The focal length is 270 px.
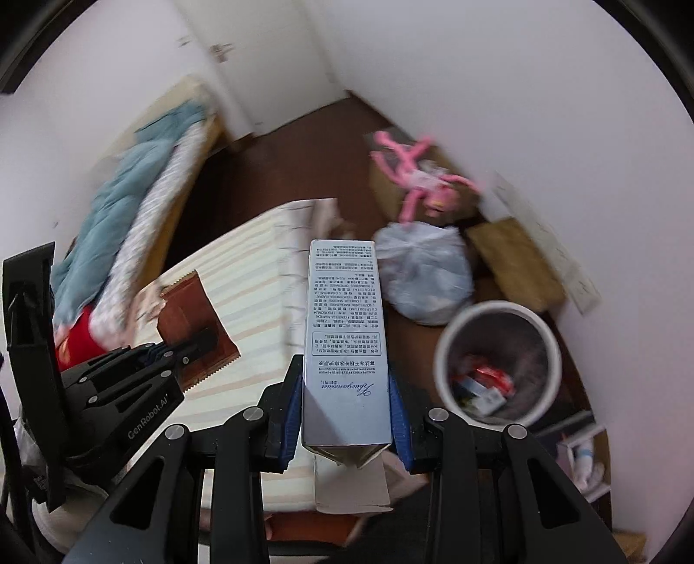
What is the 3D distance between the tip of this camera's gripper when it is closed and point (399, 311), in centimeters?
66.9

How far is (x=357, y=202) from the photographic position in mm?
1167

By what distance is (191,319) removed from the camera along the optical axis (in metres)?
0.174

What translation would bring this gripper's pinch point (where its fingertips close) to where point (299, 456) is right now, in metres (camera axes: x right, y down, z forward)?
(-0.059, 0.168, 0.162)

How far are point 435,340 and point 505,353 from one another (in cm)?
22.5

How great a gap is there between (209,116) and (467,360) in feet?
7.818

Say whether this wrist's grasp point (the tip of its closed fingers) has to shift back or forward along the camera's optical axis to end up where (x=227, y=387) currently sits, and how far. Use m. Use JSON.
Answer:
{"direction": "forward", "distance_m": 0.247}

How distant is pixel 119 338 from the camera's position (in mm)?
586

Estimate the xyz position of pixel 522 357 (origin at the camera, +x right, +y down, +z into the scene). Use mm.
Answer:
(407, 143, 502)

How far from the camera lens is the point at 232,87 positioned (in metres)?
1.588

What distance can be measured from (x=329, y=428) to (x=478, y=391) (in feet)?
1.984

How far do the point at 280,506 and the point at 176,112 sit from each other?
2.519m

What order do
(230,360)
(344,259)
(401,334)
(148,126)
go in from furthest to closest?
1. (148,126)
2. (401,334)
3. (230,360)
4. (344,259)

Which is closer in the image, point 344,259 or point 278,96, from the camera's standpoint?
point 344,259

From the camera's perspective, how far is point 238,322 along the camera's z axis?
433mm

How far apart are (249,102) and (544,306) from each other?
8.076ft

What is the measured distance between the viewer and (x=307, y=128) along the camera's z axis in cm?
181.5

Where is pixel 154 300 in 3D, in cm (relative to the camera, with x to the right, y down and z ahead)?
(-50.0, 1.4, 57.3)

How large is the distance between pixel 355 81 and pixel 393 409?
2173 millimetres

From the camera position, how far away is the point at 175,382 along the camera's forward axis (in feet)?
0.370

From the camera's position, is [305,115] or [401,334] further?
[305,115]

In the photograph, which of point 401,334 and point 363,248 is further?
point 401,334

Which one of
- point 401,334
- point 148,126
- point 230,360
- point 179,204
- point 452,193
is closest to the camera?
point 230,360

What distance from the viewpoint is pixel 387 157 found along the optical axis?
3.129 ft

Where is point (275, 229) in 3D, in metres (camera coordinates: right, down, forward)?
(-0.141, -0.132, 0.521)

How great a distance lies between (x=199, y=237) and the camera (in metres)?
1.480

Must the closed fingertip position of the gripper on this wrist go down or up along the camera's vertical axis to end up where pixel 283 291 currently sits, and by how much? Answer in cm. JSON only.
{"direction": "up", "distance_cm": 4.1}
